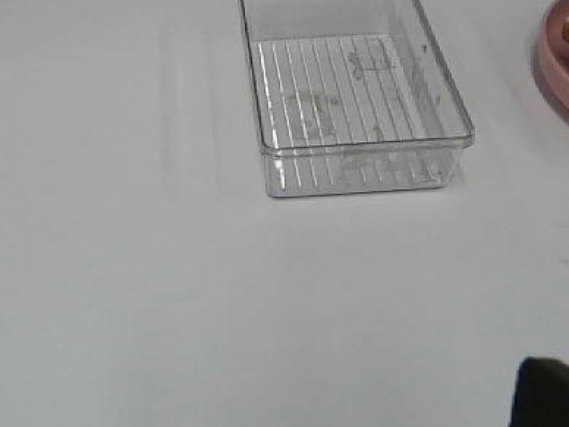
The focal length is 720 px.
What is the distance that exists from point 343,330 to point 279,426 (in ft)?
0.229

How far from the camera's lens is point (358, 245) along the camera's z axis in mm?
458

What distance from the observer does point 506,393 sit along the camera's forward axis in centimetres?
39.7

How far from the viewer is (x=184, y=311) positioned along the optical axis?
41.7cm

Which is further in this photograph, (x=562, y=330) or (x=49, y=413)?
(x=562, y=330)

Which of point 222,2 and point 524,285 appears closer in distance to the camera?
point 524,285

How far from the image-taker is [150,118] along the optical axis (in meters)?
0.526

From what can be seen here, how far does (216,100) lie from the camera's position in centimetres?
54.2

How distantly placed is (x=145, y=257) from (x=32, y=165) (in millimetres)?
116

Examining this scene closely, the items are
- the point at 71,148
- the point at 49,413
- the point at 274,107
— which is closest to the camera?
the point at 49,413

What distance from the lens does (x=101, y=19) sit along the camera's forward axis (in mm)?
602

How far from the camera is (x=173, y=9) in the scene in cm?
61.7

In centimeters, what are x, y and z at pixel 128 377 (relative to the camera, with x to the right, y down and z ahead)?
(-8.5, 8.9, 38.7)

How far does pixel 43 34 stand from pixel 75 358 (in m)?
0.309

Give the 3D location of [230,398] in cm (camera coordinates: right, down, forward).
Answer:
(-2.9, 9.9, 38.4)

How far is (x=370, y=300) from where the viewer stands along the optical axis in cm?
43.1

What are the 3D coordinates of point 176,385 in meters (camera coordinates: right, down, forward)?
(-0.058, 0.093, 0.386)

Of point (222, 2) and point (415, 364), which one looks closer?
point (415, 364)

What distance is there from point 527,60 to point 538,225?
0.171 meters

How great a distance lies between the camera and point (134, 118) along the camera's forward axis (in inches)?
20.67

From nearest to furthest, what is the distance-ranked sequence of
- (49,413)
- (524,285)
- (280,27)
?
(49,413) < (524,285) < (280,27)

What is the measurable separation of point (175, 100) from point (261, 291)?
184 mm

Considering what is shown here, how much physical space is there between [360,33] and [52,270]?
1.059 feet
